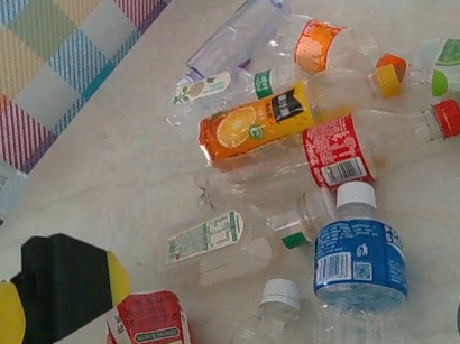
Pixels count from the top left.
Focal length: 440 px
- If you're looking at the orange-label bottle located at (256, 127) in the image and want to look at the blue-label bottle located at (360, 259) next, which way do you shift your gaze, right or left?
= right
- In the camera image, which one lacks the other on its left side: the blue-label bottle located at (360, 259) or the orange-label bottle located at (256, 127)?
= the orange-label bottle
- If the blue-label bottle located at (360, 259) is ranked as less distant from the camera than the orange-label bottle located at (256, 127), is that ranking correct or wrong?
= correct
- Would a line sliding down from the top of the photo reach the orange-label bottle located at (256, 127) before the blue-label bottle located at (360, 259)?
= yes
